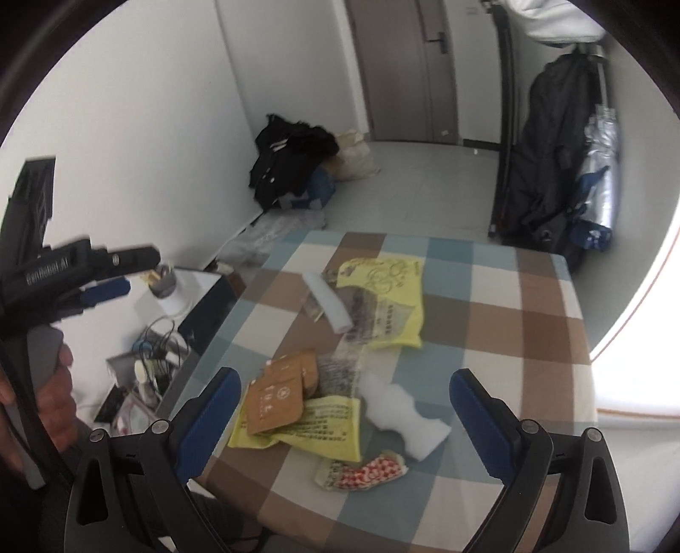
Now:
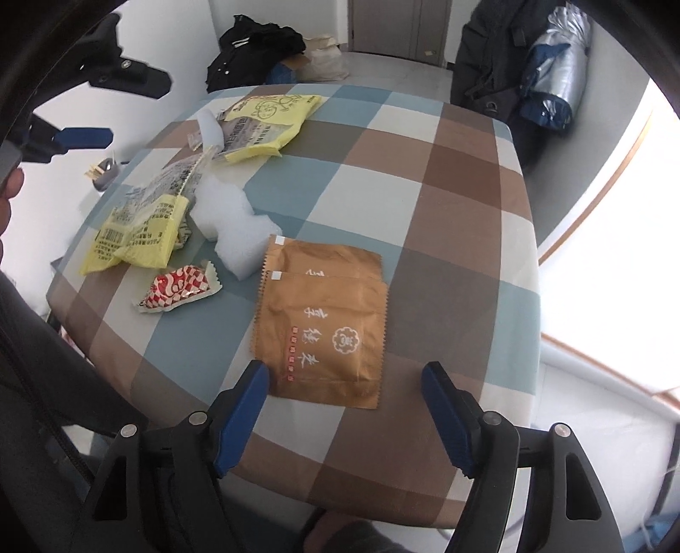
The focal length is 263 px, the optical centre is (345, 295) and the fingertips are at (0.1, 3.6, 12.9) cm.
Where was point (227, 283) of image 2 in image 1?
[411, 466]
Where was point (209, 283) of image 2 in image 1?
[401, 469]
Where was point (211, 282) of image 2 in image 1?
[402, 468]
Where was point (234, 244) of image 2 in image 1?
[420, 445]
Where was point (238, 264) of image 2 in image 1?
[424, 456]
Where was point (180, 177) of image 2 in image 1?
[344, 377]
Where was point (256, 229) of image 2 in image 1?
[433, 431]
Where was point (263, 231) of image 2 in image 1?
[440, 433]
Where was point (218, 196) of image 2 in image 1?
[387, 398]
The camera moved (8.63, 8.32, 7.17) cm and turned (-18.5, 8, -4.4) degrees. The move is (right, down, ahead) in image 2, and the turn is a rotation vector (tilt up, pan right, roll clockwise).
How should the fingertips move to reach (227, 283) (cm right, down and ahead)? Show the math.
Match in image 1: (411, 466)
Lens distortion: too large to triangulate
Depth ≈ 14.7 cm
Right of the camera ≈ -7.2 cm
Down from the camera ≈ -0.7 cm
From the fingertips = (right, down, depth) − fingertips = (-7.2, -0.7, 14.7) − (0.1, 3.6, 12.9) = (-7.3, -4.3, 1.8) cm
Is that point where the fingertips would close? no
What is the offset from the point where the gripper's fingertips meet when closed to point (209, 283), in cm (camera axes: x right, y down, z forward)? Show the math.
Match in image 1: (401, 469)
Lens distortion: too large to triangulate
Depth ≈ 13.5 cm
Right of the camera ≈ -7.7 cm
Down from the camera ≈ -0.7 cm
From the fingertips = (right, down, depth) − fingertips = (-7.7, -0.7, 13.5) − (0.1, 3.6, 12.9) = (-7.8, -4.3, 0.6) cm
Is that point where the fingertips would close? no
